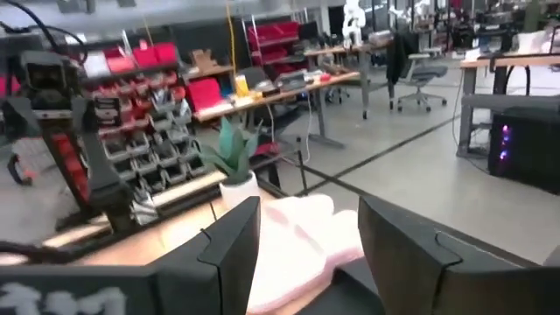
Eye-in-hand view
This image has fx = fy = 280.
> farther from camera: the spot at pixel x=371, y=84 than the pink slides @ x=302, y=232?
yes
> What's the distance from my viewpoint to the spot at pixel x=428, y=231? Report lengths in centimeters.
Its depth is about 7.4 centimeters.
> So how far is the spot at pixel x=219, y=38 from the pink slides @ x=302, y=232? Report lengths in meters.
About 4.928 meters apart.
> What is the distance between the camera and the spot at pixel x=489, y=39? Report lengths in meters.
Its depth is about 2.325 meters.
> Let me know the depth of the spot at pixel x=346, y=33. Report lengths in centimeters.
Roughly 356.1 centimeters.
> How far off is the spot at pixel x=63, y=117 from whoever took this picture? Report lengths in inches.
I'd estimate 16.8 inches.
